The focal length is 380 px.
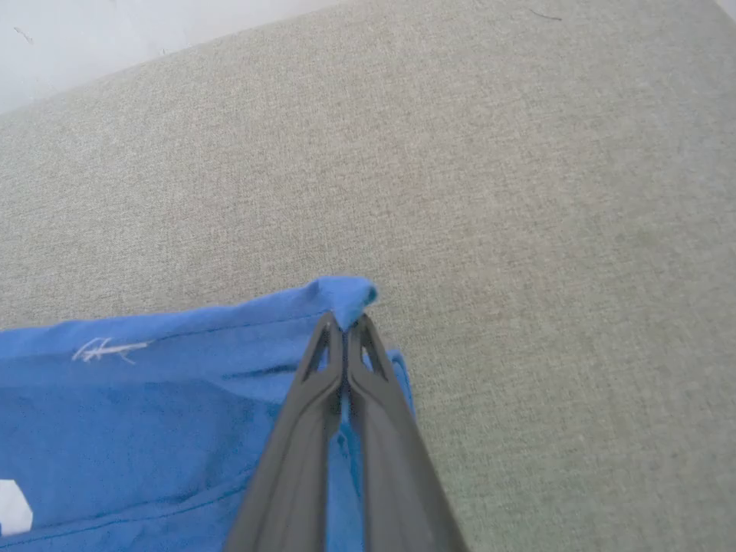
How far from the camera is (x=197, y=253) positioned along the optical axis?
0.199 m

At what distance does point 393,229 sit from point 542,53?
151mm

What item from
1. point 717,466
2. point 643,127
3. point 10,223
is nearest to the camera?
point 717,466

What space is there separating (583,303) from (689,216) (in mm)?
70

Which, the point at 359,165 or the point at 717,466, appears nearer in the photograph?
the point at 717,466

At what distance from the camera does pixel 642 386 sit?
0.506 feet

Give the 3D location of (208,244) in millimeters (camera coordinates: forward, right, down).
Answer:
(201, -87, -17)

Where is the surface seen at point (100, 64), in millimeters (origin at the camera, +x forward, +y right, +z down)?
(399, -303, -240)

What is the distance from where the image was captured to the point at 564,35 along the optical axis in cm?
23.5

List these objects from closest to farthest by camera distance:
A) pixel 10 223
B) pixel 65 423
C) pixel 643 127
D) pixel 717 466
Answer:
pixel 717 466
pixel 65 423
pixel 643 127
pixel 10 223

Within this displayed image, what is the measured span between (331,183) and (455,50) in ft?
0.406

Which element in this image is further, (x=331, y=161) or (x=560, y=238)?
(x=331, y=161)

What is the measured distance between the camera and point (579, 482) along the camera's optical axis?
0.145 metres

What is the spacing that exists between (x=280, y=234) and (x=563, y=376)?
14.6cm

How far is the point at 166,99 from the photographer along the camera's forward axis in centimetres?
26.3

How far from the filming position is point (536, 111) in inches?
8.27

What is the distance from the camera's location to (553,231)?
18.0cm

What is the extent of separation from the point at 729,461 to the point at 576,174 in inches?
5.27

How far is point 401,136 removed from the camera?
21.3 cm

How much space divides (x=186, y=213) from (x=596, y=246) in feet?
0.696

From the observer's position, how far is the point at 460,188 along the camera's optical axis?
0.194 m

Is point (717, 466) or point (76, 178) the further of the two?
point (76, 178)

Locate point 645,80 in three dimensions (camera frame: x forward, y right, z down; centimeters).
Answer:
(21.3, 15.5, -10.9)
